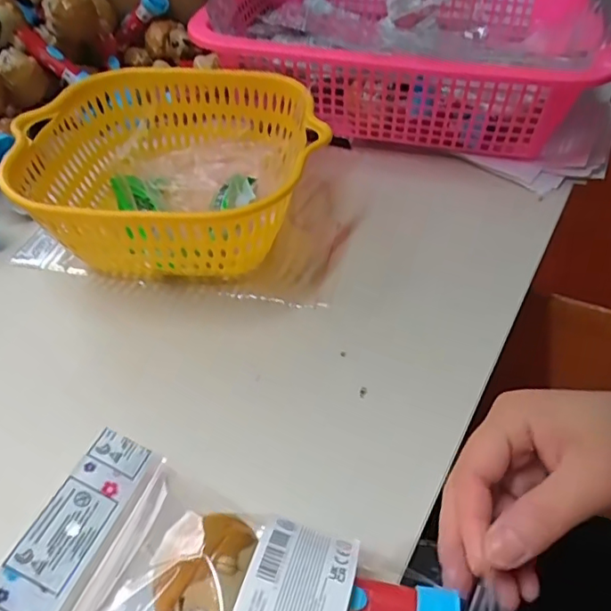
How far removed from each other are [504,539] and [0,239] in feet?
1.297

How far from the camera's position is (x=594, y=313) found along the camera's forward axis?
45.4 centimetres

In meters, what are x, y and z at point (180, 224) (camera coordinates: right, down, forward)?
(-0.073, -0.048, 0.324)

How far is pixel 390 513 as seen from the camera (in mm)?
322

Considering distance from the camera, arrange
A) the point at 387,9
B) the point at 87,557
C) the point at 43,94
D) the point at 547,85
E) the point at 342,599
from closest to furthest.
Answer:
the point at 342,599
the point at 87,557
the point at 547,85
the point at 43,94
the point at 387,9

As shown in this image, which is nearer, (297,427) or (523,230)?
(297,427)

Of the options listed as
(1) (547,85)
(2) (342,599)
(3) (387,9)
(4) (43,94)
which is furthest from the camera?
(3) (387,9)

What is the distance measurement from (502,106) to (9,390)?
16.22 inches

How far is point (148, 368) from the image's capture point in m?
0.339

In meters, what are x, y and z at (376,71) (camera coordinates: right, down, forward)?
(0.055, -0.181, 0.425)

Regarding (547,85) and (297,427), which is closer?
(297,427)

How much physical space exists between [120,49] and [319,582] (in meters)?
0.555

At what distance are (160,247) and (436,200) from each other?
0.253 metres

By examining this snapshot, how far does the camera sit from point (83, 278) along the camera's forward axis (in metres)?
0.396

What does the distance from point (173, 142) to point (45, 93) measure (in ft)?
0.472

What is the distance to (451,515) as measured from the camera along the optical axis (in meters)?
0.252

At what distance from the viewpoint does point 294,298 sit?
1.253 ft

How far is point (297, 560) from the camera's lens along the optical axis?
0.734ft

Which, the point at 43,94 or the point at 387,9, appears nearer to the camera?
the point at 43,94

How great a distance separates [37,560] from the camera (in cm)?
22.8

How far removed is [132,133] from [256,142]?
0.107m

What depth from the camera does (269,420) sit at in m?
0.336

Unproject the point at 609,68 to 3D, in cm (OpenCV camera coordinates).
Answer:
(23.4, -18.3, 42.1)
